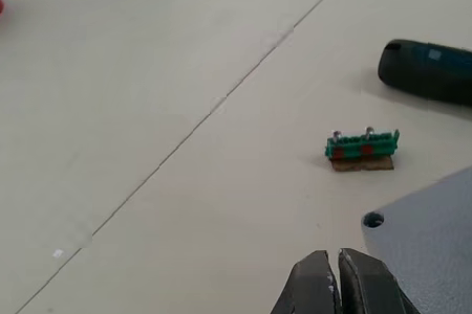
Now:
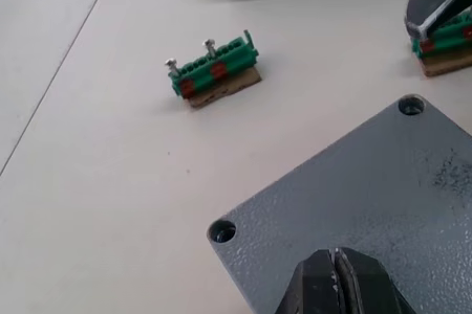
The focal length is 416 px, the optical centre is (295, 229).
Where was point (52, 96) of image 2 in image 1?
[218, 117]
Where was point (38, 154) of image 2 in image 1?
[198, 158]
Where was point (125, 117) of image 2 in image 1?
[276, 156]
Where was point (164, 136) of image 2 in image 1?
[305, 182]
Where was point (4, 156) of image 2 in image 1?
[169, 149]
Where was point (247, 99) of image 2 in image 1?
[378, 179]
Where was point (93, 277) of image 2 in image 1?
[228, 272]
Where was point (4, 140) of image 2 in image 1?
[171, 136]
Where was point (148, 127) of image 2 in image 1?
[293, 170]
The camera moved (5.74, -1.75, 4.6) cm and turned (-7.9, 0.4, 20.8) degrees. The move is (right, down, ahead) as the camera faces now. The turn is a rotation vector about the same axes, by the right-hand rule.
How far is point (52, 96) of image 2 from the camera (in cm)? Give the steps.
Same point in image 1: (218, 117)
Lens distortion: small
Corrected for the turn = (218, 117) rotated by (7.9, -0.4, -20.8) degrees = (165, 91)
Disparity in x = 165 - 52 = 113 px
Pixels from centre = 165 - 295 = -130 px
Depth = (focal length * move right - pixels from centre * move ahead) / disparity = (416 * 5.74 - (-130) * 4.6) / 113 = (2387.84 - (-598)) / 113 = 2985.84 / 113 = 26.4 cm
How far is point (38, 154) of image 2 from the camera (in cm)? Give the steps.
Same point in image 1: (198, 158)
Lens distortion: small
Corrected for the turn = (198, 158) rotated by (7.9, -0.4, -20.8) degrees = (162, 140)
Disparity in x = 162 - 38 = 124 px
Pixels from centre = 162 - 295 = -133 px
Depth = (focal length * move right - pixels from centre * move ahead) / disparity = (416 * 5.74 - (-133) * 4.6) / 124 = (2387.84 - (-611.8)) / 124 = 2999.64 / 124 = 24.2 cm
